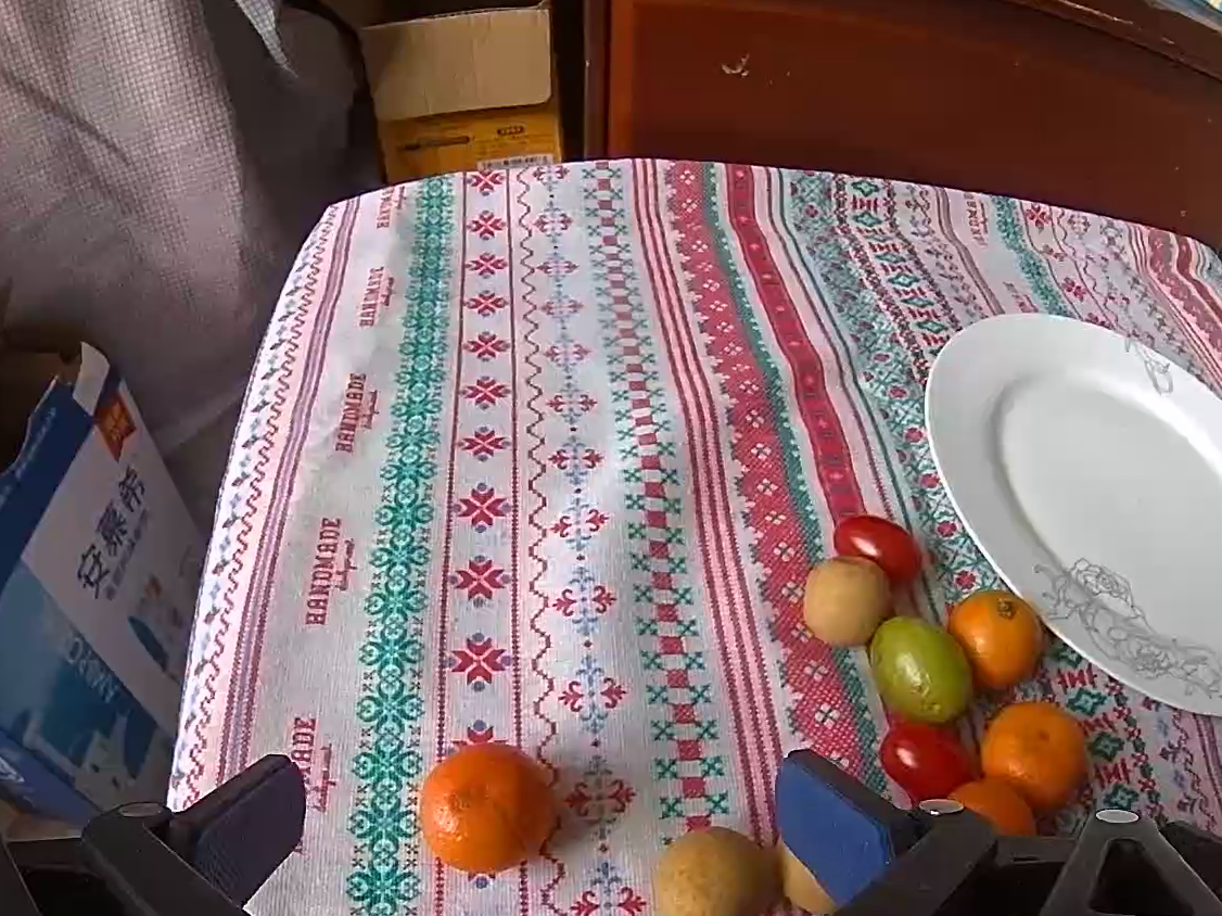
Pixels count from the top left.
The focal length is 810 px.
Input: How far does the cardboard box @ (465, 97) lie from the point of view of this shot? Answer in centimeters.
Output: 46.9 centimeters.
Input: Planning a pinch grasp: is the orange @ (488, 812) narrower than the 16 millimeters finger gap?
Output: No.
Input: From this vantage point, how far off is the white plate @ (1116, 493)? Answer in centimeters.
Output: 26.4 centimeters.
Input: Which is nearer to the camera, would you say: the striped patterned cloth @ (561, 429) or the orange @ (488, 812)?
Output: The orange.
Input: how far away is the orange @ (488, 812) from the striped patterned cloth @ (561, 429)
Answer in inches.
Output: 6.0 inches.
